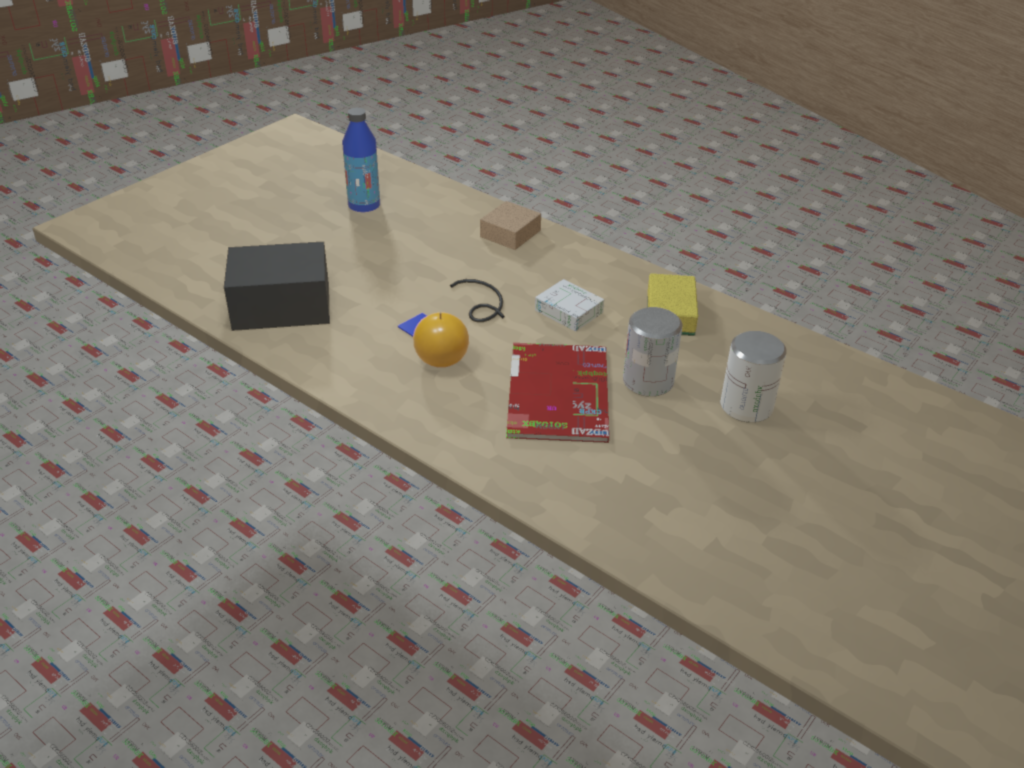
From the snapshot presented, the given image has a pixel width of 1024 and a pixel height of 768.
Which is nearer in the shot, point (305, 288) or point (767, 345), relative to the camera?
point (767, 345)

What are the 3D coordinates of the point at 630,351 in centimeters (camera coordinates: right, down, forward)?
(16.6, -4.6, 148.1)

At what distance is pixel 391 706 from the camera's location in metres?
1.96

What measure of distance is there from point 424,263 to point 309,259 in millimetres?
220

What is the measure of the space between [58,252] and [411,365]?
2.338ft

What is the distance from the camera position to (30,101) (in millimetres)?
3813

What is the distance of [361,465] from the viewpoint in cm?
246.1

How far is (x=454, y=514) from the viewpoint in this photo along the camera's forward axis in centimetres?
234.5

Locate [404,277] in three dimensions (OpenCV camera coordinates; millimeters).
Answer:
(-177, -175, 1738)

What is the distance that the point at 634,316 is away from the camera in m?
1.47

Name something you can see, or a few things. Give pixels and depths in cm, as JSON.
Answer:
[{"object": "book", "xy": [558, 393], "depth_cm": 149.8}, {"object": "box", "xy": [569, 305], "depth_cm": 163.8}]

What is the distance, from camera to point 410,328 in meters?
1.62

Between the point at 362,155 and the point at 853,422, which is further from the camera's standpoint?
the point at 362,155

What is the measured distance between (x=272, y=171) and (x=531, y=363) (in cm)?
76.7

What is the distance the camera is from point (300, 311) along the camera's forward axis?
161.1 cm

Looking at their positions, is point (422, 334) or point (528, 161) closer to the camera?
point (422, 334)

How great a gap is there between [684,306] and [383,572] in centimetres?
94.7

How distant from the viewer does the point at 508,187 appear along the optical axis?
11.488 ft
